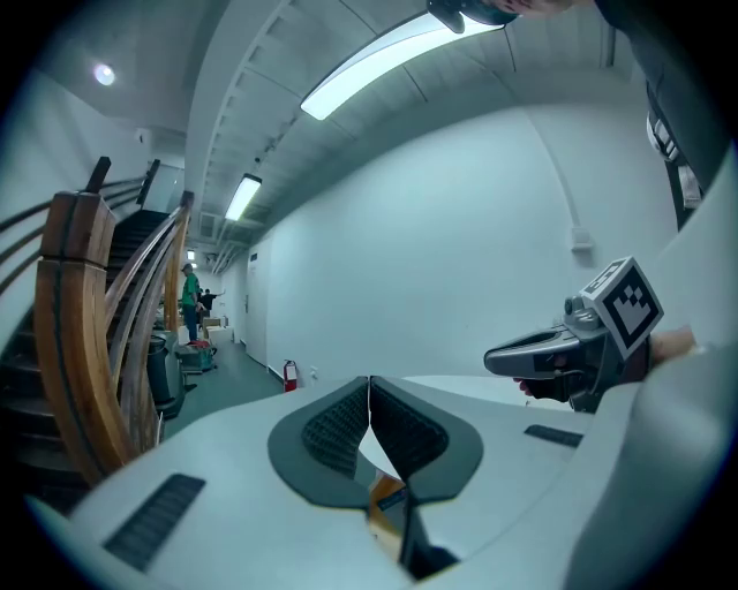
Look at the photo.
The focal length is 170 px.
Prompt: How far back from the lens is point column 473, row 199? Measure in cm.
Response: 76.1

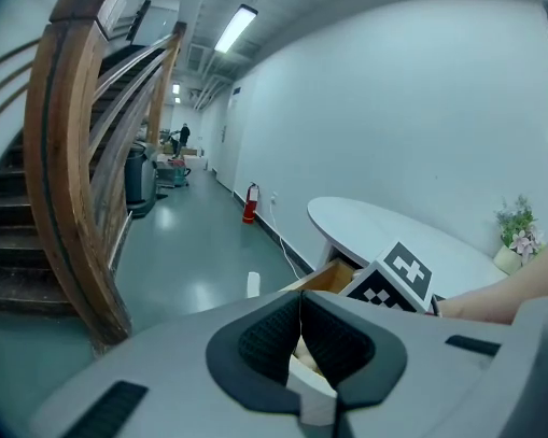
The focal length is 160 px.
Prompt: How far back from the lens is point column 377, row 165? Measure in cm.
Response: 76.6

